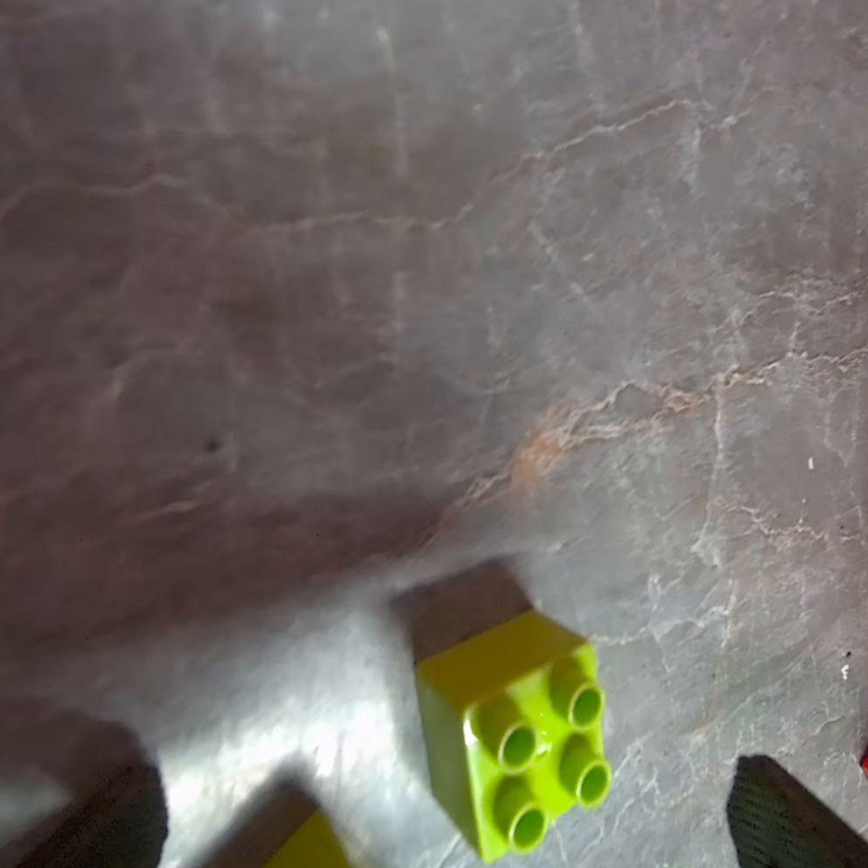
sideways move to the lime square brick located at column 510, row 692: 1.1 cm right
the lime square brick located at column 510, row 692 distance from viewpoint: 10.9 cm
